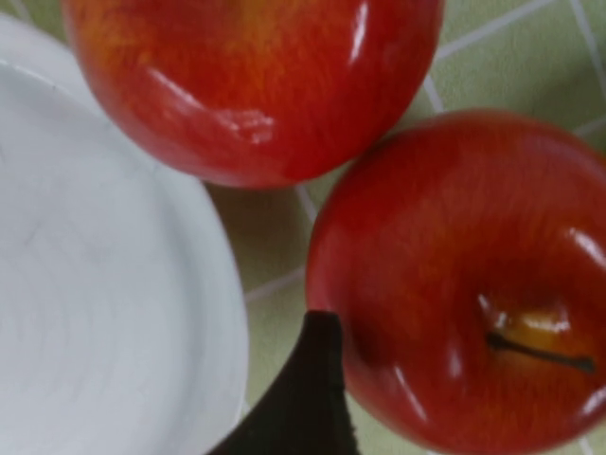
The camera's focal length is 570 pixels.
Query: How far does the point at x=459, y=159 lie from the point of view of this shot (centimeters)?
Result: 11.7 cm or so.
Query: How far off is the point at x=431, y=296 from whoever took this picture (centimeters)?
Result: Close to 11.6 cm.
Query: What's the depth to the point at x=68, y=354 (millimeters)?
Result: It's 178 mm away.
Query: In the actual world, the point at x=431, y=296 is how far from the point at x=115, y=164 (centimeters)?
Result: Just about 10.1 cm.
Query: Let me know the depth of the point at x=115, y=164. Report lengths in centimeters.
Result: It's 16.7 cm away.
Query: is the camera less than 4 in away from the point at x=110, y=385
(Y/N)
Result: N
